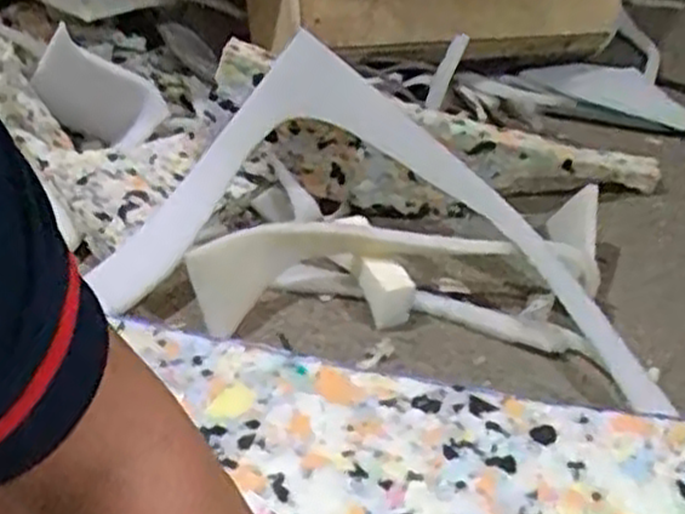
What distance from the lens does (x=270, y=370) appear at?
51.9cm

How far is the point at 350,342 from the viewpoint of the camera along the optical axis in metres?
0.71

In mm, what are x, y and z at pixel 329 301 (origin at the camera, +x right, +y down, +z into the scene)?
(-12, 39, 753)

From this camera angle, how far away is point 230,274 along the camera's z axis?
0.69 meters

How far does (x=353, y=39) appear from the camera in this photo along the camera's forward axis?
0.95 metres

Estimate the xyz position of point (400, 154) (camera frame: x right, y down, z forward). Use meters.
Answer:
(0.052, -0.092, 0.767)

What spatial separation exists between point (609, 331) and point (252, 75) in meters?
0.38

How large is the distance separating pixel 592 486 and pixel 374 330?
0.29 metres

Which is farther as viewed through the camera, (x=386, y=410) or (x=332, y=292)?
(x=332, y=292)

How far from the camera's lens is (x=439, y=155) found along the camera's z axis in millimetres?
751

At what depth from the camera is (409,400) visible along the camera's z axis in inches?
20.06

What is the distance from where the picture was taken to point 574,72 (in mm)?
1221

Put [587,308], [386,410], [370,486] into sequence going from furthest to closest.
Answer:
[587,308] → [386,410] → [370,486]

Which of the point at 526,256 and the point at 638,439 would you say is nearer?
the point at 638,439

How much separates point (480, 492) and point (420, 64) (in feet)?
1.92

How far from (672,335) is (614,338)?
12.7 cm

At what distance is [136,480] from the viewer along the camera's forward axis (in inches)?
9.53

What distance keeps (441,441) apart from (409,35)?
0.59m

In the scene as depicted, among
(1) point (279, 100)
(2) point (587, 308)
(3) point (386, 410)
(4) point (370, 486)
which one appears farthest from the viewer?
(1) point (279, 100)

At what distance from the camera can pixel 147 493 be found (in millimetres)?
241

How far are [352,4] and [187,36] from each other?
0.664 feet

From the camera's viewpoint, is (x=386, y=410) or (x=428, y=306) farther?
(x=428, y=306)

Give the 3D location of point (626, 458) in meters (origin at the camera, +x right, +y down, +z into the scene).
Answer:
(0.161, 0.114, 0.484)
